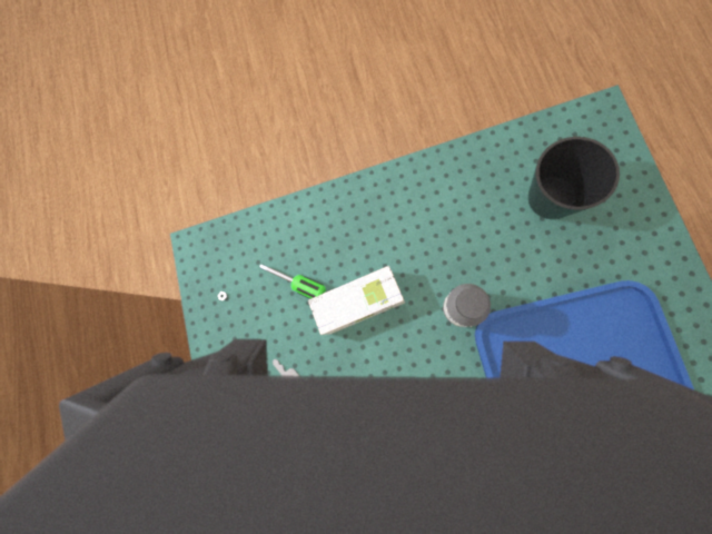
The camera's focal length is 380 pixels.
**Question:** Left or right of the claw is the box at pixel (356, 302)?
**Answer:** left

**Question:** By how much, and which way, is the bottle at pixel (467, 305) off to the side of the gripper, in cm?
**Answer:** right 9.9

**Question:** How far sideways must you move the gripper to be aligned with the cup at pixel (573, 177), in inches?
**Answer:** right 9.7

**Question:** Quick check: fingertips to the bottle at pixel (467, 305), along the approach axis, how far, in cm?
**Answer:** 24.8

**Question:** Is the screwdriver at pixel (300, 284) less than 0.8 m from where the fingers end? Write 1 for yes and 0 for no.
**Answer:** 1

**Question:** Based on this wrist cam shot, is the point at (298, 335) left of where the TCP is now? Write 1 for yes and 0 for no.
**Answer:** 1

